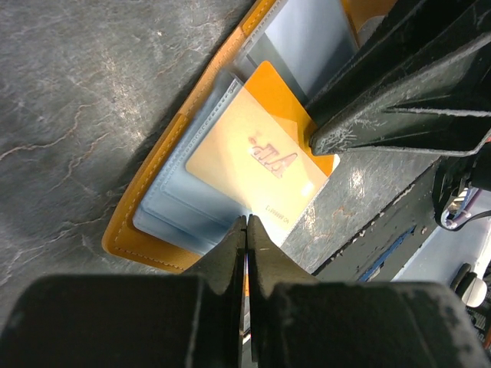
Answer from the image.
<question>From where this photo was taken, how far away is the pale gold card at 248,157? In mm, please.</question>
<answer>That's 135 mm.</answer>
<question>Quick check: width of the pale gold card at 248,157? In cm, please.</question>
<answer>Looks like 4.0 cm.</answer>
